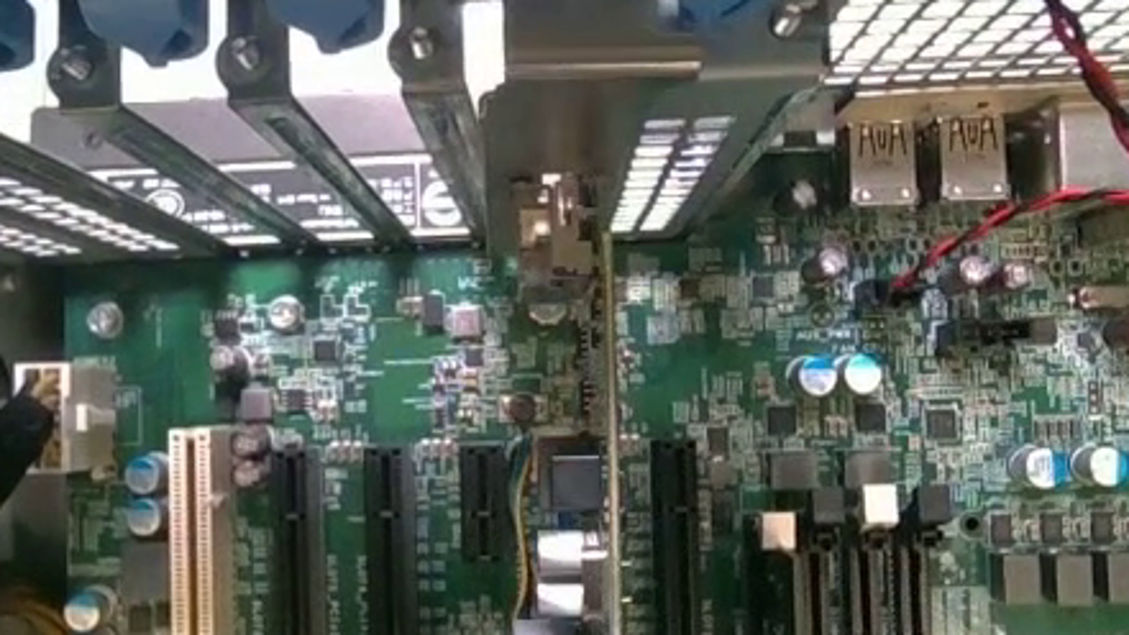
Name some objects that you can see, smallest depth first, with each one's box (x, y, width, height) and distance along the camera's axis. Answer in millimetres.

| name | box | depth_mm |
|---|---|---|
| black RAM slot | [458, 443, 57, 118] | 213 |
| blue capacitor | [123, 497, 43, 43] | 219 |
| blue capacitor | [123, 451, 46, 46] | 220 |

